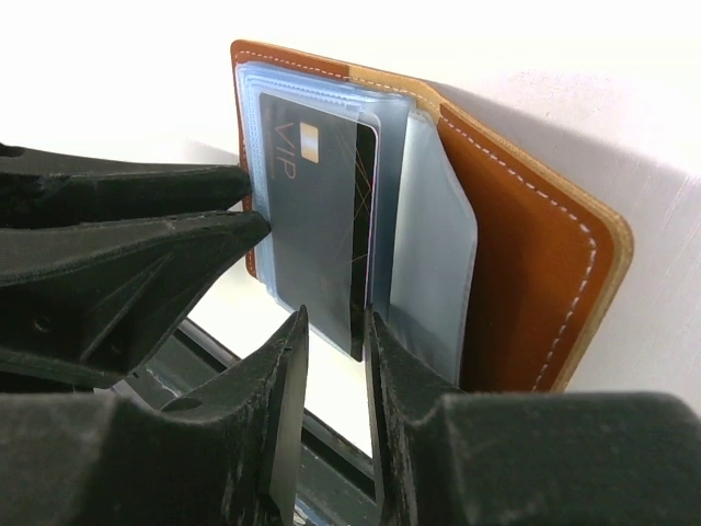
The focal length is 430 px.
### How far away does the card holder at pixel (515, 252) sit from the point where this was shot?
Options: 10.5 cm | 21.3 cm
10.5 cm

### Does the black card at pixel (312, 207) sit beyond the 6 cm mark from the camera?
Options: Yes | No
Yes

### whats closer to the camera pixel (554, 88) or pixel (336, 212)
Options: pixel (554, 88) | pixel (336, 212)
pixel (554, 88)

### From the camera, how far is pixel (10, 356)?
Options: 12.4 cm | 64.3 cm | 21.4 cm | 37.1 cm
12.4 cm

